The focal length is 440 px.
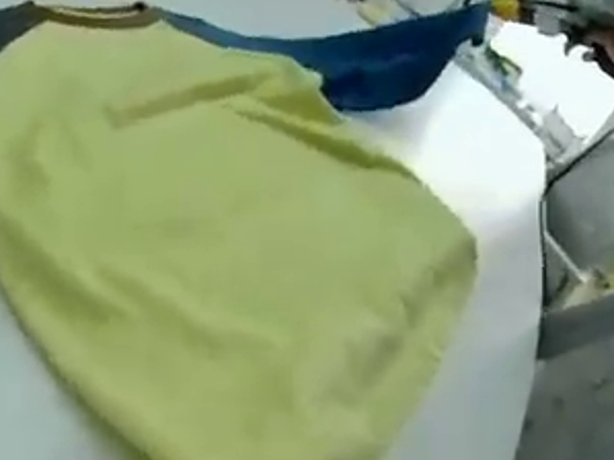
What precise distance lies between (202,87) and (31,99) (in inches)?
5.32

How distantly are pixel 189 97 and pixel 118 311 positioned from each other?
19.6 cm

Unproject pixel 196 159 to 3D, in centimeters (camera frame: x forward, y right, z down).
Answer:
(24.2, -6.2, -4.1)

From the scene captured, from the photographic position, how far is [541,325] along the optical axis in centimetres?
37.6

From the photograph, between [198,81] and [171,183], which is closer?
[171,183]

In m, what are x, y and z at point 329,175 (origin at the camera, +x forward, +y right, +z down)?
(0.310, 0.017, -0.039)

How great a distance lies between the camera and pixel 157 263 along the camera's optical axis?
0.171m

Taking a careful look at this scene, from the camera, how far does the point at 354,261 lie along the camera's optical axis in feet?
0.816

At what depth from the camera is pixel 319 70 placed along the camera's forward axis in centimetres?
43.8

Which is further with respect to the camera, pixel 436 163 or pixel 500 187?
pixel 500 187

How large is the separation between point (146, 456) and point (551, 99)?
524.5 centimetres

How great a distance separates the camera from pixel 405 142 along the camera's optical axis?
47.7cm

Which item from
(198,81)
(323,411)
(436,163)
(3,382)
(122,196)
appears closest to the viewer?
(3,382)

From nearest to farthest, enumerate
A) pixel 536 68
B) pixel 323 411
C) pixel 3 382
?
pixel 3 382 < pixel 323 411 < pixel 536 68

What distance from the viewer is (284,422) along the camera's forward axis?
0.147 m

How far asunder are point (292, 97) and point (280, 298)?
0.217m

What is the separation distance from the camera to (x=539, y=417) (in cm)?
26.8

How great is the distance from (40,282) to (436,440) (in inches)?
7.70

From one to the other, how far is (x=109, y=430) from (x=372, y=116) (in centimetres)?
43.9

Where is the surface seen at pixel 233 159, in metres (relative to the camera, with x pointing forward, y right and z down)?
(0.262, -0.044, -0.044)

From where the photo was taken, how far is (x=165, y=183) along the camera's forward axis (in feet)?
0.693

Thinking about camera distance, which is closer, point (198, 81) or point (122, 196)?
point (122, 196)

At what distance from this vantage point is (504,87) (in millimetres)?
3463
